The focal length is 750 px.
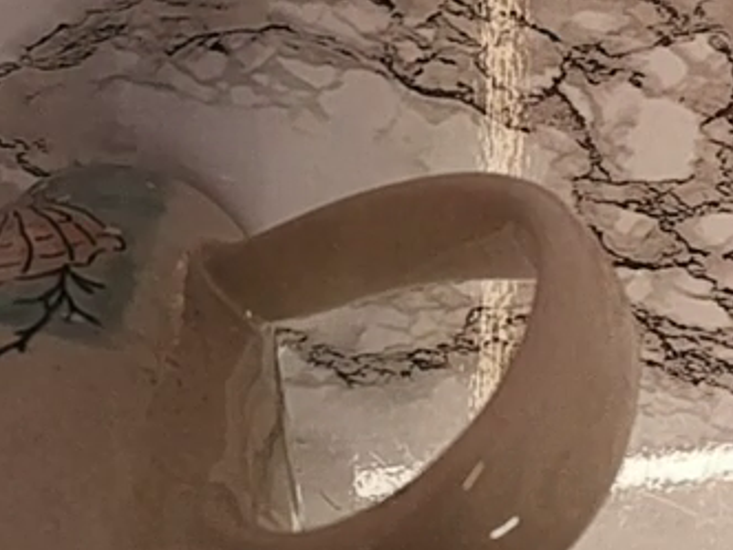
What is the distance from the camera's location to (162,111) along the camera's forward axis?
17.2cm

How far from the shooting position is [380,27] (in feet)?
0.55

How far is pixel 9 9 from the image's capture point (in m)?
0.16

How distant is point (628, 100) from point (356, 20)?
69mm

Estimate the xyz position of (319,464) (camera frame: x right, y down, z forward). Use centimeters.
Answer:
(-1.2, 5.2, 20.0)

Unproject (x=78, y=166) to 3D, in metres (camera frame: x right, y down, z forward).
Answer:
(-0.071, -0.027, 0.174)

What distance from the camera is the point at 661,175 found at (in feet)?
0.58

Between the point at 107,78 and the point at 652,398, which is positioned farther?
the point at 652,398

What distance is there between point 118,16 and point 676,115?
0.14 meters

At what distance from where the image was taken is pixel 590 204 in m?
0.18

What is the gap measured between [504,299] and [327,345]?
0.151 ft

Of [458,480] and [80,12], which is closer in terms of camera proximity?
[458,480]

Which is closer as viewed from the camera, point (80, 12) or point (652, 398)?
point (80, 12)

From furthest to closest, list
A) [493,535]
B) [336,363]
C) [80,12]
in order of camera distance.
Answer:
[336,363] > [80,12] > [493,535]

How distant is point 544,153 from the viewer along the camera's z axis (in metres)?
0.17

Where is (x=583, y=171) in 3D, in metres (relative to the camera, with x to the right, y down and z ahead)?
(0.054, -0.025, 0.177)

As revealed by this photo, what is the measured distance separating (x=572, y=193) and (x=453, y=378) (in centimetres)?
5.6

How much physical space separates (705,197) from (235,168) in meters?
0.12

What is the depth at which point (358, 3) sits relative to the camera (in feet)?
0.54

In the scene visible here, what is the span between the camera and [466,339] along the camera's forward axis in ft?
0.62

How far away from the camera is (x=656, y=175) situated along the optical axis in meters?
0.18

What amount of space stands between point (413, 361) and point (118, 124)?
0.10 meters

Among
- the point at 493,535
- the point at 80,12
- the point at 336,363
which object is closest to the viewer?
the point at 493,535
